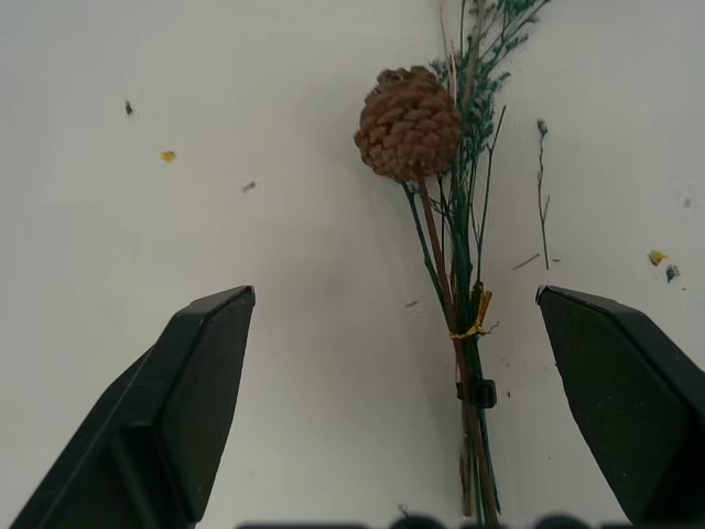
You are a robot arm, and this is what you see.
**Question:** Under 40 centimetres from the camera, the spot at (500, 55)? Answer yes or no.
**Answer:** yes

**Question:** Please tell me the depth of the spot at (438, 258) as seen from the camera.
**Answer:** 17.2 centimetres

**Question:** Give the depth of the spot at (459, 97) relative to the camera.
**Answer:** 19.1 centimetres

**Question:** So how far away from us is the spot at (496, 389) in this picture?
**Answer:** 17.8 centimetres

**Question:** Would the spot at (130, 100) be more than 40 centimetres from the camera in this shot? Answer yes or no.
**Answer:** no

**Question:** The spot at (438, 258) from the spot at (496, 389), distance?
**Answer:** 6.0 centimetres

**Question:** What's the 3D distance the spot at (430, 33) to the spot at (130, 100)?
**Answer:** 13.7 centimetres

